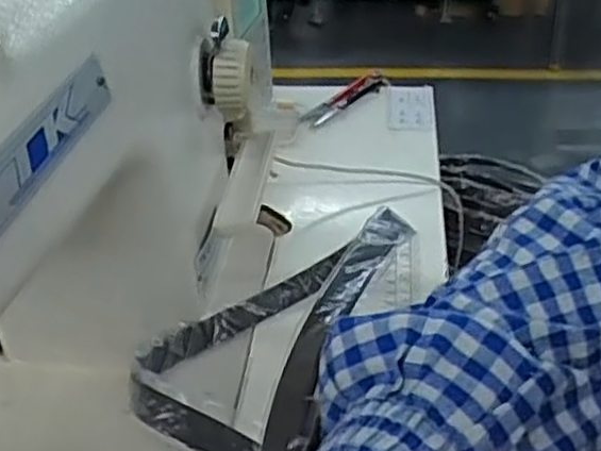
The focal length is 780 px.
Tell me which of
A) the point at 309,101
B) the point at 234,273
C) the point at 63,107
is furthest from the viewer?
the point at 309,101

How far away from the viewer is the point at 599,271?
26.2cm

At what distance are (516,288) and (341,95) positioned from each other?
464mm

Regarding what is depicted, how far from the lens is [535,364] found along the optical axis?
231mm

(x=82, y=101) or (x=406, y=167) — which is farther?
(x=406, y=167)

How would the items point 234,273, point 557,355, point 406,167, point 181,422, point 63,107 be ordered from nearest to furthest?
point 557,355 → point 63,107 → point 181,422 → point 234,273 → point 406,167

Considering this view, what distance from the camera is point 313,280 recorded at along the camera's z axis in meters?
0.450

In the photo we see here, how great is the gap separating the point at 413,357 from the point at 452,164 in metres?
0.714

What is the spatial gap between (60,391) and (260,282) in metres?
0.140

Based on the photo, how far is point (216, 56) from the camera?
0.419m

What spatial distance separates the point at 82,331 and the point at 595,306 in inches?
11.34

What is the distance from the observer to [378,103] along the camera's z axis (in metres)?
0.690

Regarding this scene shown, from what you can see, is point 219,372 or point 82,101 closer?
point 82,101

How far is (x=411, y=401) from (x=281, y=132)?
44.3 cm

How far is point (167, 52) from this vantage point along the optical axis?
1.394 feet

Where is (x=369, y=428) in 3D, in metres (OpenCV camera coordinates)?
(0.020, 0.057, 0.220)

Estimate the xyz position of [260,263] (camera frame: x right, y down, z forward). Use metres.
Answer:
(-0.027, 0.025, 0.517)

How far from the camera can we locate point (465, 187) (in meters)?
0.873

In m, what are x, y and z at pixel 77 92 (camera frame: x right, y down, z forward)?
(-0.083, -0.050, 0.288)

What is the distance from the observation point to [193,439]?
12.68 inches

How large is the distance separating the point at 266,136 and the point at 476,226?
0.392 metres

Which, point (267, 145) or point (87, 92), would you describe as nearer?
point (87, 92)

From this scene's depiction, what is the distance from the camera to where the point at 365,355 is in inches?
9.73
